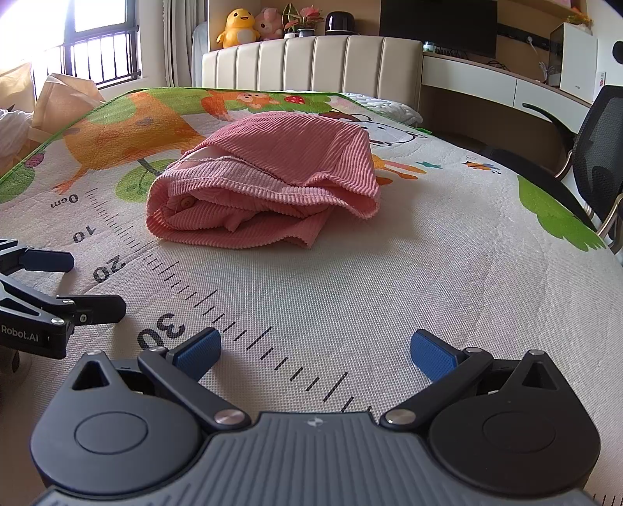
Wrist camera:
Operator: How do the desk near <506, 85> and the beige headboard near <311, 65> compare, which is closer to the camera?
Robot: desk
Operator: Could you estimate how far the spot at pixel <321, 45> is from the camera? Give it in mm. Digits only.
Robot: 1207
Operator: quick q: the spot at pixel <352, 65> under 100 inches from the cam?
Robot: yes
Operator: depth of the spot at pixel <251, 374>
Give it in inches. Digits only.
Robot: 5.4
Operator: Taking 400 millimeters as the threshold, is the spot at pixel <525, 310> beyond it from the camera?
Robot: no
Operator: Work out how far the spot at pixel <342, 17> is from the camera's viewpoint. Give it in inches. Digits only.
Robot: 56.9
